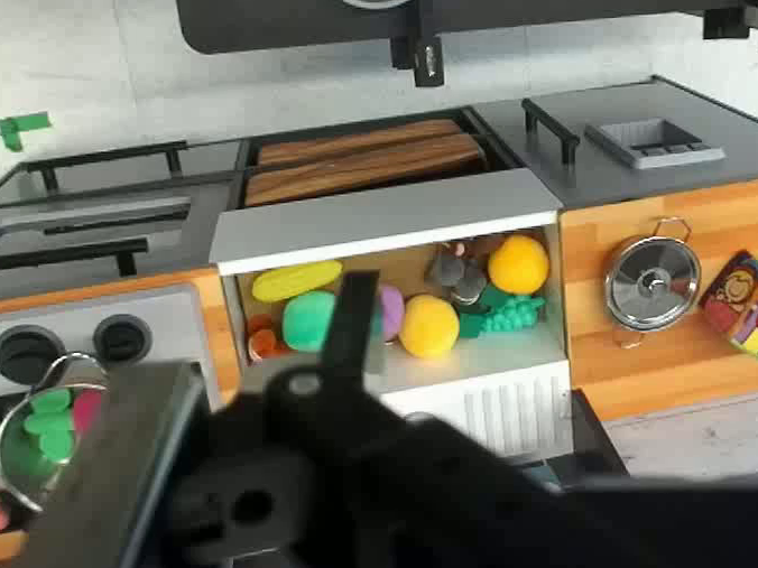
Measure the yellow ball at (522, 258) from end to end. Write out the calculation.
Actual size ≈ 6.2 cm
Edge pixels: (506, 291), (532, 239)
Size in pixels = √((532 - 506)² + (291 - 239)²) = 58 px
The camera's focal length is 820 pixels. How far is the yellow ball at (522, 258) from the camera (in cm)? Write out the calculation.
Depth = focal length × actual size / size in pixels = 820 × 6.2 / 58 = 87.7 cm
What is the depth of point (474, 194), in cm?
87.8
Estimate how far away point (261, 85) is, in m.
1.28
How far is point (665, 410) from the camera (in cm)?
90.5
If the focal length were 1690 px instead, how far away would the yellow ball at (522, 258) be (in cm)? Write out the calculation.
Depth = focal length × actual size / size in pixels = 1690 × 6.2 / 58 = 180.7 cm
